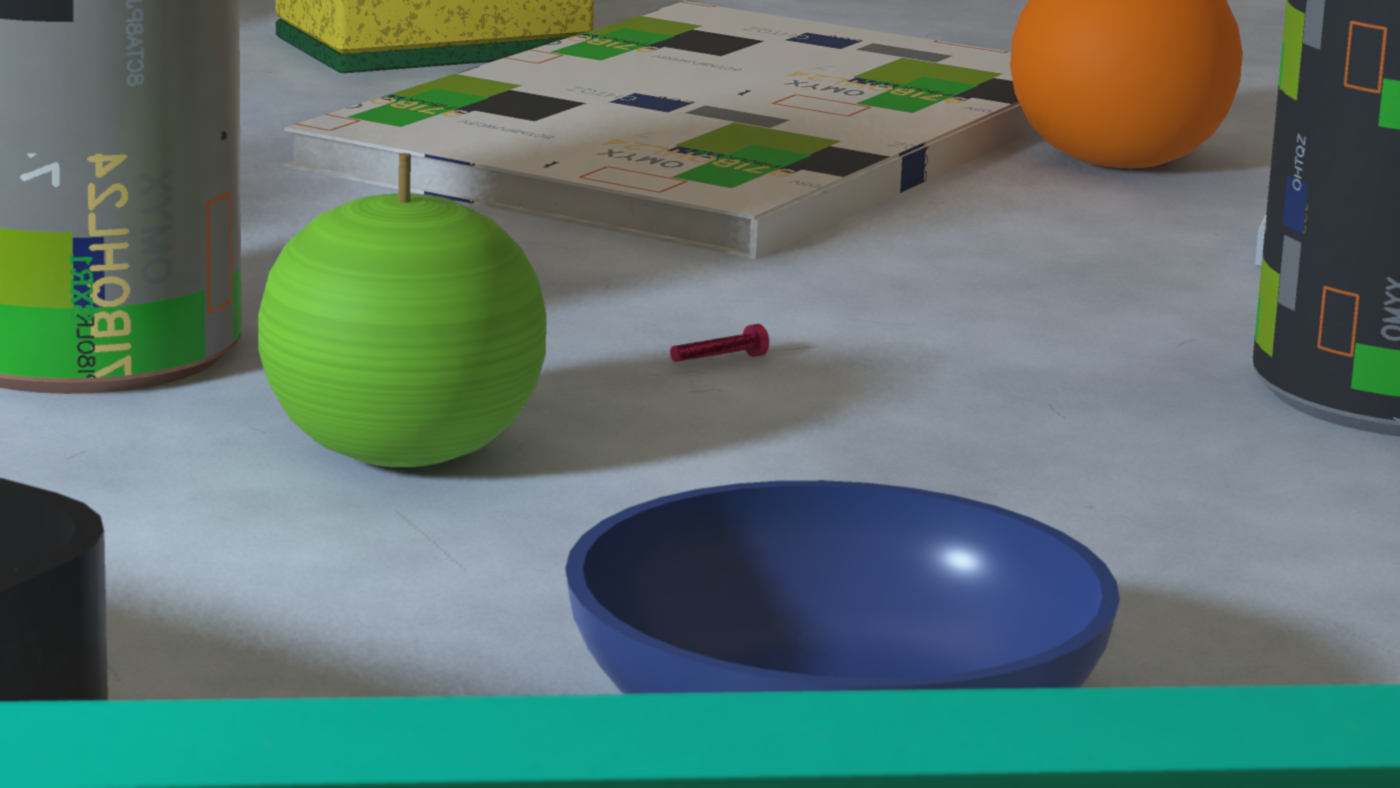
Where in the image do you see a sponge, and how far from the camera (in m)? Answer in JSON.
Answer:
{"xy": [425, 30], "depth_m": 1.057}

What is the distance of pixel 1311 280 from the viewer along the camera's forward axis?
750 mm

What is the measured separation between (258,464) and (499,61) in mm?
338

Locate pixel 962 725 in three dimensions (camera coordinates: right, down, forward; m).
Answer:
(0.026, 0.033, 0.333)

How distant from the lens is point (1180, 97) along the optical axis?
941 mm

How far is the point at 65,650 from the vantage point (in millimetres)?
510

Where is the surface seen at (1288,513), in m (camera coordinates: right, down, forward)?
(0.123, 0.025, 0.701)

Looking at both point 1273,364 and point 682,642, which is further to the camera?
point 1273,364

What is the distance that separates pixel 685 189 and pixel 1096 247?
111 mm

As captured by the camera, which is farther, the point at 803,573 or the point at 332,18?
the point at 332,18

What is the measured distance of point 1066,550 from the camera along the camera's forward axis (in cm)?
59.8

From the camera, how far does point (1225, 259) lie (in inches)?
34.81

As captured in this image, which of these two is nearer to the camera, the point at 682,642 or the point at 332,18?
the point at 682,642

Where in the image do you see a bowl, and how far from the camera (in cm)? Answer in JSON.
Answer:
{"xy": [836, 593], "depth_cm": 62.0}

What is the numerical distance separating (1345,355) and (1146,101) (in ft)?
0.676

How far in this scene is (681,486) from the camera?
0.703 meters

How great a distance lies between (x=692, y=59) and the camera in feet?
3.394

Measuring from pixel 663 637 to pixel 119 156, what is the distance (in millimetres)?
198

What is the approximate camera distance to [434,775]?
12.50 inches
